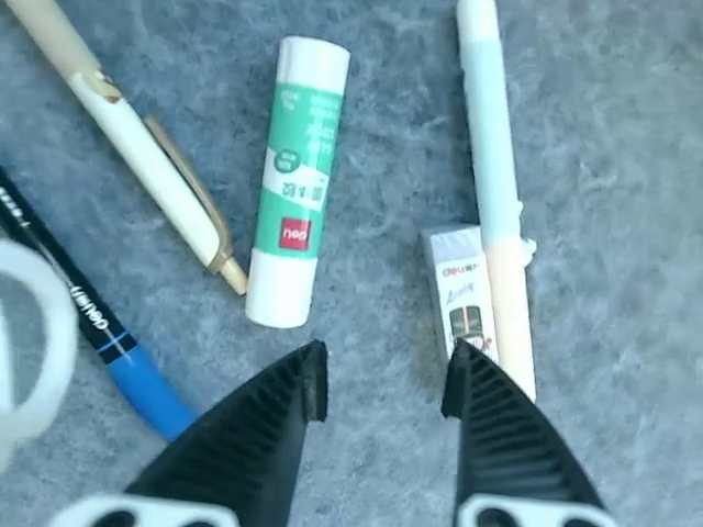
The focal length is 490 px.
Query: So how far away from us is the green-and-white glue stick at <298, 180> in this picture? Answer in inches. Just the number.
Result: 5.4
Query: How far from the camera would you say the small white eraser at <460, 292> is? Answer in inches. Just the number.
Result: 5.9
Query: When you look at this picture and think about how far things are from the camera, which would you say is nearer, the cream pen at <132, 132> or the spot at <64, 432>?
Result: cream pen at <132, 132>
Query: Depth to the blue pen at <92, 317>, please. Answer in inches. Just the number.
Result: 6.1
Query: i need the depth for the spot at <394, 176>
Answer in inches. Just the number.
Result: 6.1
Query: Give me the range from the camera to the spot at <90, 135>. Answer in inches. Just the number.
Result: 6.0
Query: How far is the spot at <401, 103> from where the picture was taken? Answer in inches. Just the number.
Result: 5.9
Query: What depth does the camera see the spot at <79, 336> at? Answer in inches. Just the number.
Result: 6.5
